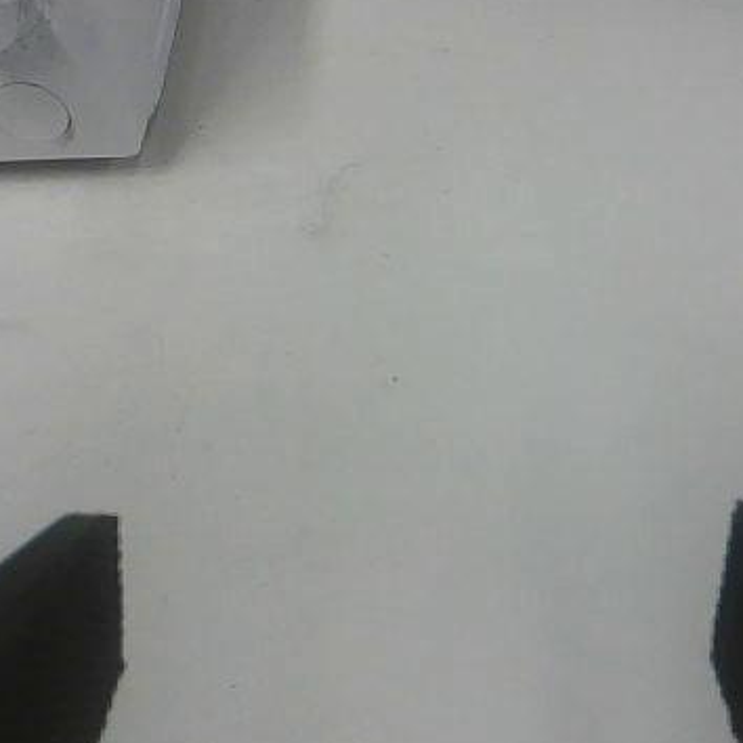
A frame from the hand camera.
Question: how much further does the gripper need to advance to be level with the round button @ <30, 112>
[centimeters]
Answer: The round button @ <30, 112> is 39.9 centimeters ahead.

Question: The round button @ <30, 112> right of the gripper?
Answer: No

